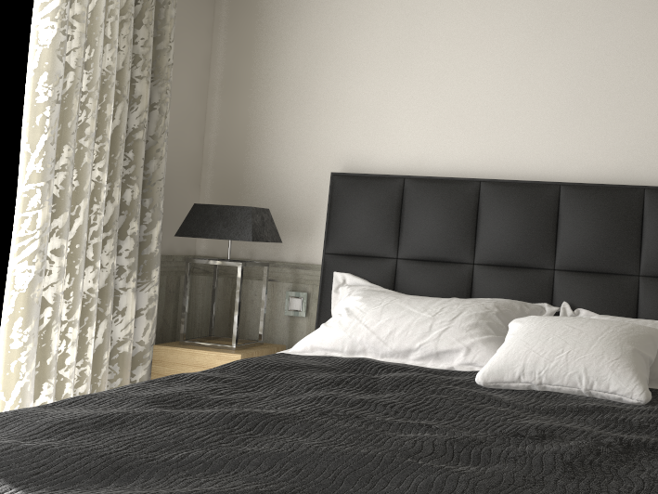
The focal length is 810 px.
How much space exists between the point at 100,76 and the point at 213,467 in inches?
93.1

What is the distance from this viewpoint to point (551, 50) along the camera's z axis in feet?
12.7

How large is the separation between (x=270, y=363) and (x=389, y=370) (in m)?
0.45

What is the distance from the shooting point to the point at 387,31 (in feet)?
13.9

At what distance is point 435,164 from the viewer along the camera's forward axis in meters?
4.12

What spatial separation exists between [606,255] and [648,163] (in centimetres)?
50

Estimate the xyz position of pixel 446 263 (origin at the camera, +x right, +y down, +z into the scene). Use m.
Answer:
(0.57, 0.08, 3.96)

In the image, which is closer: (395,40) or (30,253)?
(30,253)

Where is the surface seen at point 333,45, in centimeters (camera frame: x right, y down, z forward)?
(3, -108, 438)

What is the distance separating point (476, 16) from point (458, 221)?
1.07m

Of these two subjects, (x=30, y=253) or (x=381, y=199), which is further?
(x=381, y=199)

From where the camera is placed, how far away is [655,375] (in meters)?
2.97

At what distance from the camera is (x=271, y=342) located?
449 centimetres

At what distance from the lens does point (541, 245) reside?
12.3ft

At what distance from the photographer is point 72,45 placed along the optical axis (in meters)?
3.62

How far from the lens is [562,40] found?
3.85 m

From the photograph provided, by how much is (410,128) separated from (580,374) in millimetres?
1822

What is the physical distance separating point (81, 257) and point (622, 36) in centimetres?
267

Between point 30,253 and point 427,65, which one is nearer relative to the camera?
point 30,253

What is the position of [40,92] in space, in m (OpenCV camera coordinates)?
(-1.14, -0.63, 3.50)

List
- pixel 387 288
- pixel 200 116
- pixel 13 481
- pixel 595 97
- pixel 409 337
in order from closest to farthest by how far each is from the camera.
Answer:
pixel 13 481, pixel 409 337, pixel 595 97, pixel 387 288, pixel 200 116

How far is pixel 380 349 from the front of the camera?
349 centimetres

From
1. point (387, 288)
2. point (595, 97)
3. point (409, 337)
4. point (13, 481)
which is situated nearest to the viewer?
point (13, 481)
